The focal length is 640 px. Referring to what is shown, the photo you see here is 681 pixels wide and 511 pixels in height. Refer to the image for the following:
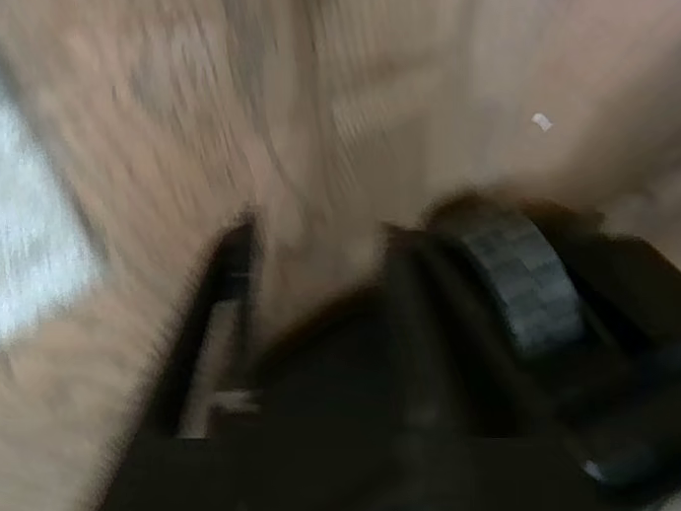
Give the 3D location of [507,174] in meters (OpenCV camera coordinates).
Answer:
(0.128, -0.064, 0.520)

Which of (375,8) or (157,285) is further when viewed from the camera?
(157,285)

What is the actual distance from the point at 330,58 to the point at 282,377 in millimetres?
273

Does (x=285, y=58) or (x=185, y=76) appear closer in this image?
(x=185, y=76)

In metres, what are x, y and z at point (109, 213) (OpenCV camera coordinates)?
(-0.125, -0.023, 0.333)

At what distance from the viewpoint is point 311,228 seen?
1.463 feet

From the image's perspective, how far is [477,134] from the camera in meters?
0.456

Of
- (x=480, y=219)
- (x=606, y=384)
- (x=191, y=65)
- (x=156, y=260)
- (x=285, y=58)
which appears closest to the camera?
(x=191, y=65)

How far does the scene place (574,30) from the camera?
0.417 meters

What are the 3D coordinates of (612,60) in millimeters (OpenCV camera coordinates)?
(184, -133, 463)

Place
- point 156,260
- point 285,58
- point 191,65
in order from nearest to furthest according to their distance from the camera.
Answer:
point 191,65 → point 285,58 → point 156,260

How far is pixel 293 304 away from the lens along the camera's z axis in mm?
522

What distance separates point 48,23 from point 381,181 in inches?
9.89

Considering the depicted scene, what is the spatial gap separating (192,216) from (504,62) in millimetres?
212

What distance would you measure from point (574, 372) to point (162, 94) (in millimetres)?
310

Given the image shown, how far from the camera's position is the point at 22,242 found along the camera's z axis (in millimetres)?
304

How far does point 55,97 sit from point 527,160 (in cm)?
36.8

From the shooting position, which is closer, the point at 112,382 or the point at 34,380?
the point at 34,380

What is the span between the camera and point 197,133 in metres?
0.324

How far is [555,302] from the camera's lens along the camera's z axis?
434mm

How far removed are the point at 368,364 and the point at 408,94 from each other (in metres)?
0.212

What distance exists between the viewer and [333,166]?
404 mm

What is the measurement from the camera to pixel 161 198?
1.130ft
